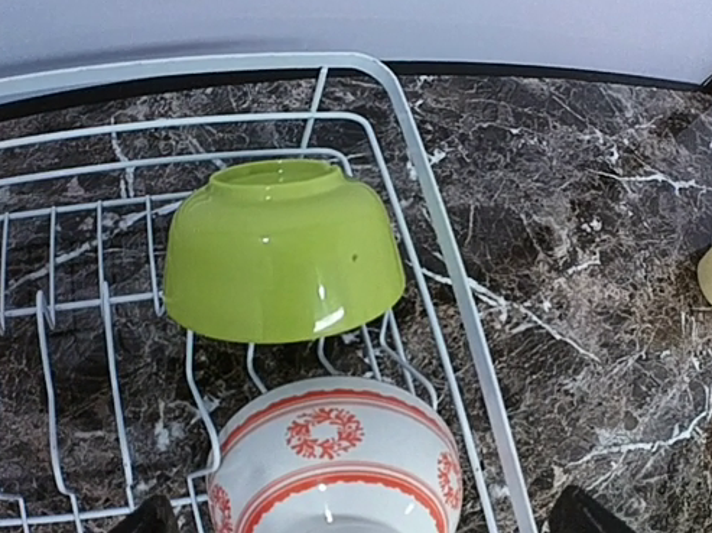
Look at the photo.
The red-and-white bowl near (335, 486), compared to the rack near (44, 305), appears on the right side in the image.
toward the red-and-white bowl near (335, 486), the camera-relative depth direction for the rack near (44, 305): closer
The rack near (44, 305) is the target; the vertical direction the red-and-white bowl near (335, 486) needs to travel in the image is up.
